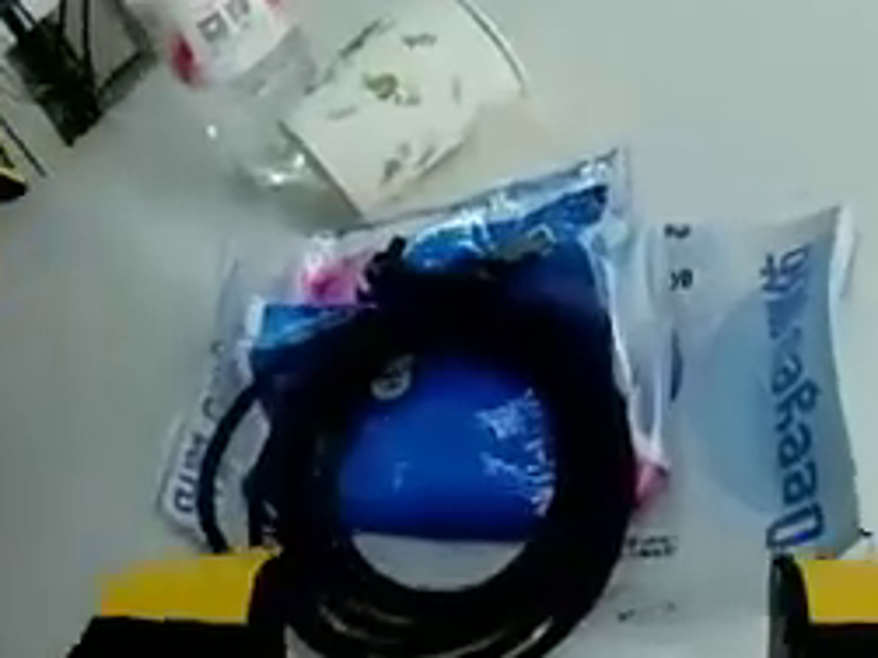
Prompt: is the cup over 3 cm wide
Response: Yes.

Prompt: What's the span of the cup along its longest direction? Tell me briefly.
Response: Taking its longest dimension, the cup measures about 7.9 cm.

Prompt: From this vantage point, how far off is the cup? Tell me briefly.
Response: The distance from the camera to the cup is 26.0 cm.

